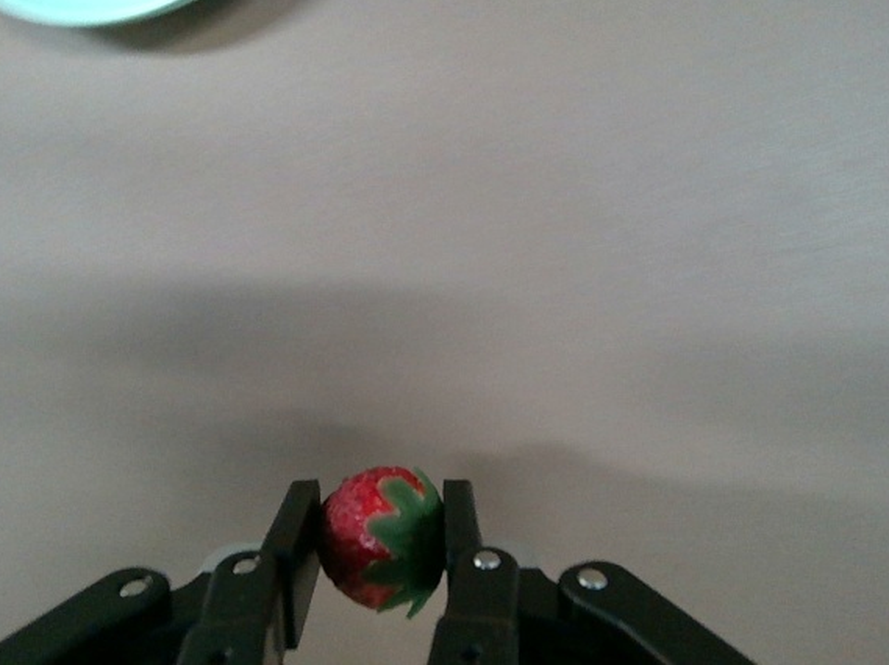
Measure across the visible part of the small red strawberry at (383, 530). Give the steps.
True size ≈ 3.2 cm
Opposite edges: (383, 467), (383, 611)
Size in pixels = 611 - 467 = 144 px
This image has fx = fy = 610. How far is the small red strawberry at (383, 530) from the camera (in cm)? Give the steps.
Distance from the camera = focal length * true size / size in pixels = 610 * 3.2 / 144 = 13.6 cm
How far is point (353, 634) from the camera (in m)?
0.23
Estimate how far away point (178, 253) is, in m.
0.24
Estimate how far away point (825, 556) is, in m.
0.20
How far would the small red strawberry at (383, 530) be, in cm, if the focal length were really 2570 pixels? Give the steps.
Distance from the camera = focal length * true size / size in pixels = 2570 * 3.2 / 144 = 57.1 cm
